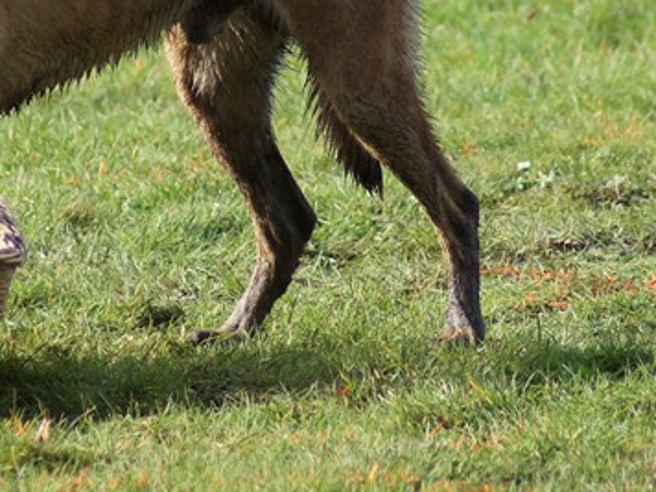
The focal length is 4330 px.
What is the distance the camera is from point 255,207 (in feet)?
44.3

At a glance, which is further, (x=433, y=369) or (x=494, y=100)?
(x=494, y=100)

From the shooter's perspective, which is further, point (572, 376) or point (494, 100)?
point (494, 100)

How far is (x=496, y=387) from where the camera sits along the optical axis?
11.7 metres

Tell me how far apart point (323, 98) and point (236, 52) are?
58cm

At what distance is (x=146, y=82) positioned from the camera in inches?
715

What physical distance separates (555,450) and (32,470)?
1.32 meters

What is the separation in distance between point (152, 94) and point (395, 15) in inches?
199

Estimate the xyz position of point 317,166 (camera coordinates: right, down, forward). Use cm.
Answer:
(-4, -30, 1616)

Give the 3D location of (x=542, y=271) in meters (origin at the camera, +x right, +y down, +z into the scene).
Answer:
(0.70, 0.08, 14.17)

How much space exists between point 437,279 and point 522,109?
10.7 feet

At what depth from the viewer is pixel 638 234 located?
48.5 ft

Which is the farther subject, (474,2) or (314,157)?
(474,2)

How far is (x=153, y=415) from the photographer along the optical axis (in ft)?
37.8

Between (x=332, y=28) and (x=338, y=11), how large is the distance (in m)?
0.05

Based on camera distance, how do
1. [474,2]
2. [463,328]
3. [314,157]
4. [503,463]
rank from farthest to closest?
[474,2], [314,157], [463,328], [503,463]

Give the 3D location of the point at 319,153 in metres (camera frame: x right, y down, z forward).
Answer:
(-0.03, -0.35, 16.45)

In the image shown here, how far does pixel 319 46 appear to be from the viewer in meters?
12.6

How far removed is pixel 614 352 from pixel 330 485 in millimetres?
2346

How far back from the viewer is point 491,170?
16.0 metres

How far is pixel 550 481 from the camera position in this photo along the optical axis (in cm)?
1041

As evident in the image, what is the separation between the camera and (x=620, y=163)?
16.0 meters

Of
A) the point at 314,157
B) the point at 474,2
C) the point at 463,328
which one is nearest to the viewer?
the point at 463,328
